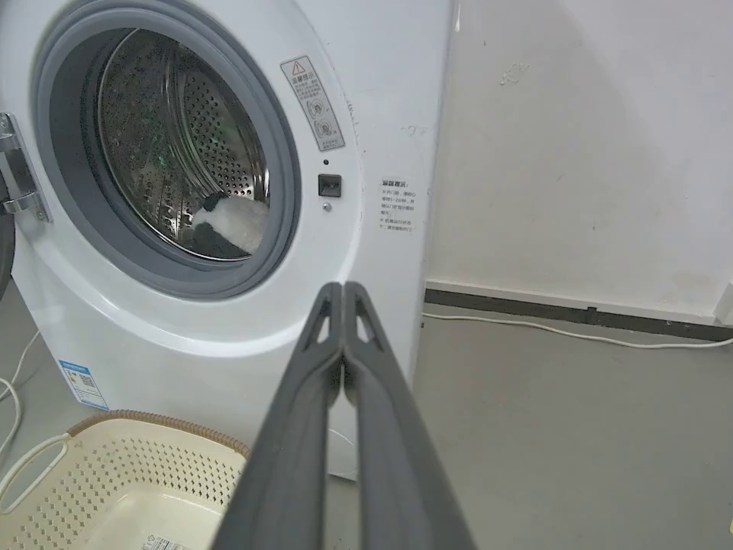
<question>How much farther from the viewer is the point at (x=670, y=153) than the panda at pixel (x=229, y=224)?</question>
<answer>15.4 cm</answer>
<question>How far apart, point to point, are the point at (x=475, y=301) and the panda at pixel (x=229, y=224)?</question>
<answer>64.9 cm</answer>
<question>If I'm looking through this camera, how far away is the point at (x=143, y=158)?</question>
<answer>53.3 cm</answer>
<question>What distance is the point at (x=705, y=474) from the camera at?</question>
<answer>62.1 cm</answer>
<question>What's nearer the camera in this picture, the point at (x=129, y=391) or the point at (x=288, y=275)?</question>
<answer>the point at (x=288, y=275)</answer>
